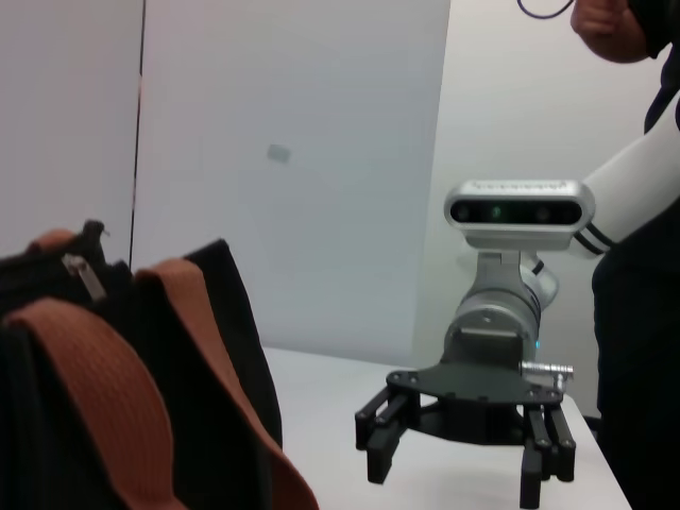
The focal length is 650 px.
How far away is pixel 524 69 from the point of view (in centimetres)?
66.2

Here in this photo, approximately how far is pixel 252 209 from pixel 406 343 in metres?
0.12

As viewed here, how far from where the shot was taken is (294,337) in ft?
1.29

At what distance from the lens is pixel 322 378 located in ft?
1.07

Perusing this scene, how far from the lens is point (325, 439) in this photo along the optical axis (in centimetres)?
25.0

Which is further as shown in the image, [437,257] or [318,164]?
[437,257]

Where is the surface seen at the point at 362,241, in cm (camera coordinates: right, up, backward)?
(1.8, 0.9, -37.8)

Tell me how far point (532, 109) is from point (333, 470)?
0.53 metres

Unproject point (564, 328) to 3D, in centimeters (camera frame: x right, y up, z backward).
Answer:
(23.8, -7.3, -66.8)

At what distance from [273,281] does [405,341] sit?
87mm

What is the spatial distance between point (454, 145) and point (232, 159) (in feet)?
1.16

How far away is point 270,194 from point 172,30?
0.374 feet

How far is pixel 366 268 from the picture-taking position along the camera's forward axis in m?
0.38

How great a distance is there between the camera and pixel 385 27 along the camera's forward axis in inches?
14.05

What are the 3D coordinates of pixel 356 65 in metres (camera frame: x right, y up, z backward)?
(0.013, 0.109, -0.366)

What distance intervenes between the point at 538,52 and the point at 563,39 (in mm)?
26

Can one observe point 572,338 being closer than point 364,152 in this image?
No

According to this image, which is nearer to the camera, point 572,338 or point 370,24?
point 370,24

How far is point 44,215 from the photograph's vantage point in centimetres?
33.6

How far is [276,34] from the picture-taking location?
0.37 meters

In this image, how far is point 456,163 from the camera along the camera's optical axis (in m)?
0.69
